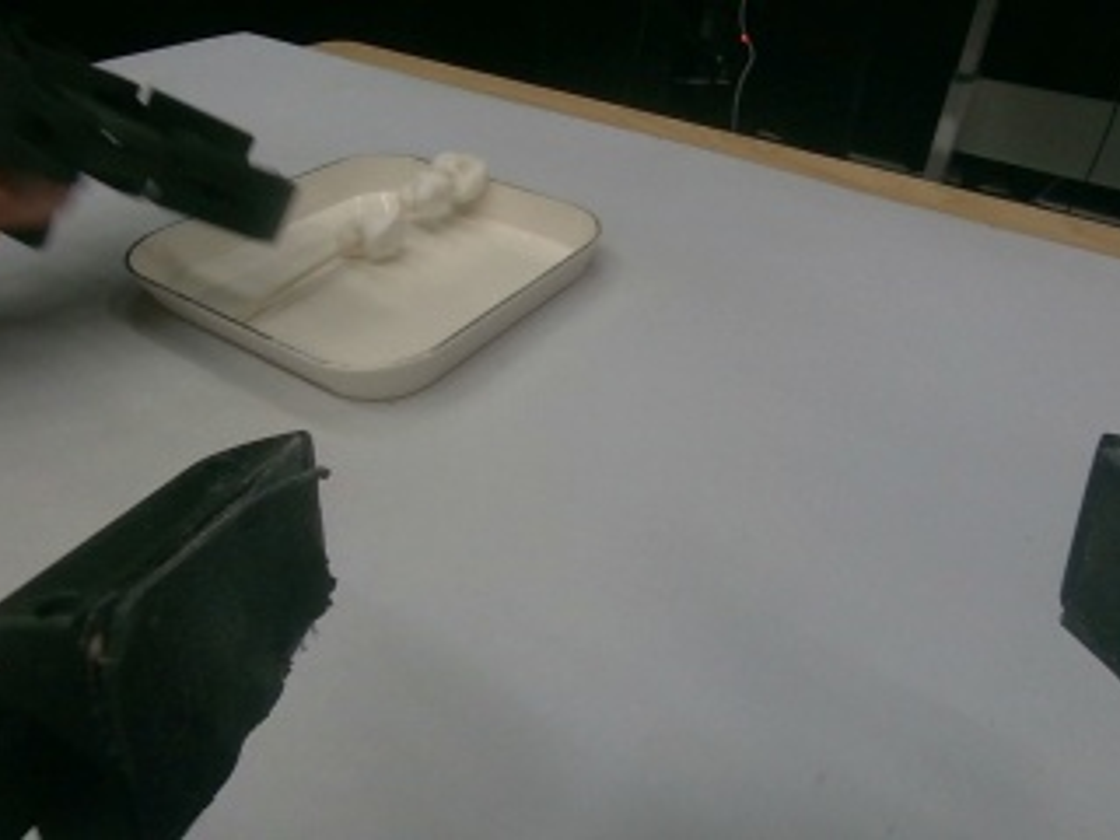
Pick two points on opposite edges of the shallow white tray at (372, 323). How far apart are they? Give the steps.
Actual size ≈ 15.6 cm
Edge pixels: (222, 335), (565, 204)
Apparent size = √((565 − 222)² + (335 − 204)²) = 367 px
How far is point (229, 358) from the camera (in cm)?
27.4
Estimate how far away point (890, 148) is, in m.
1.705
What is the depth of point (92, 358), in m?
0.271
